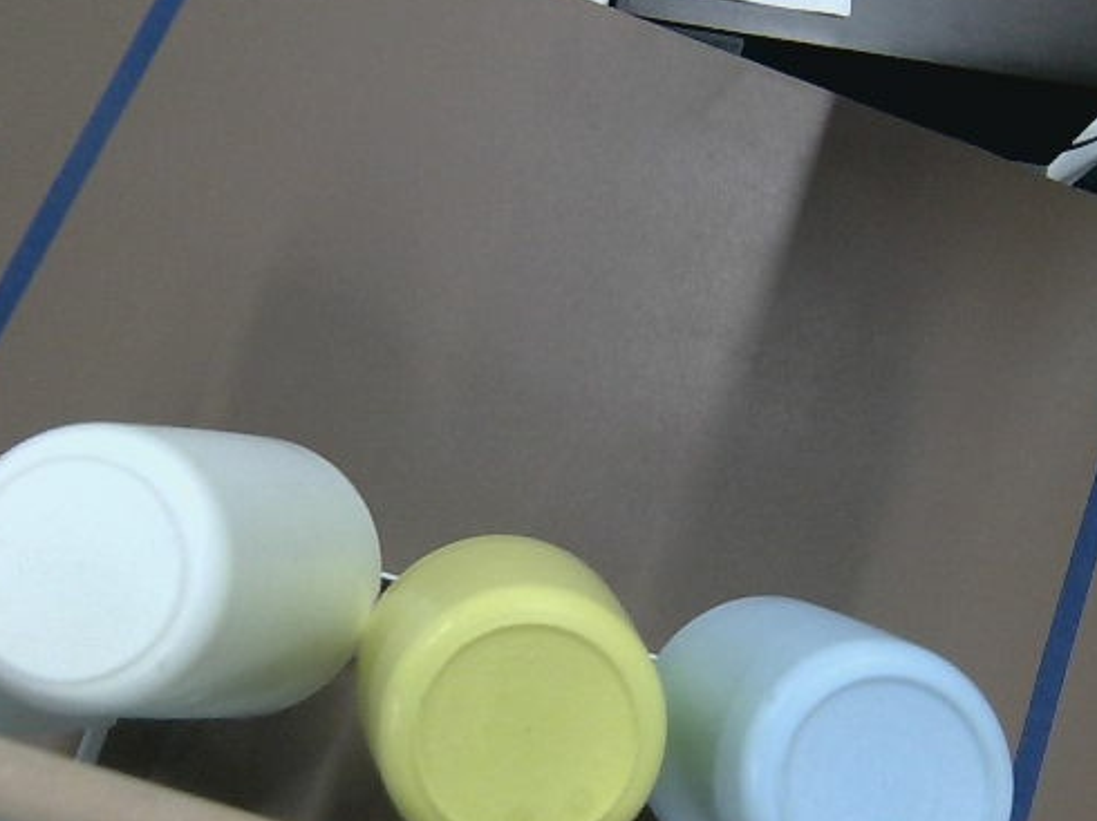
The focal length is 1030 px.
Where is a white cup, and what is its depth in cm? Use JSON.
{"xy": [139, 569], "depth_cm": 20.1}
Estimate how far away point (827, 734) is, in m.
0.21
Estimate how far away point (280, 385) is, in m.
0.37
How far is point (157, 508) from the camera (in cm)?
20.1
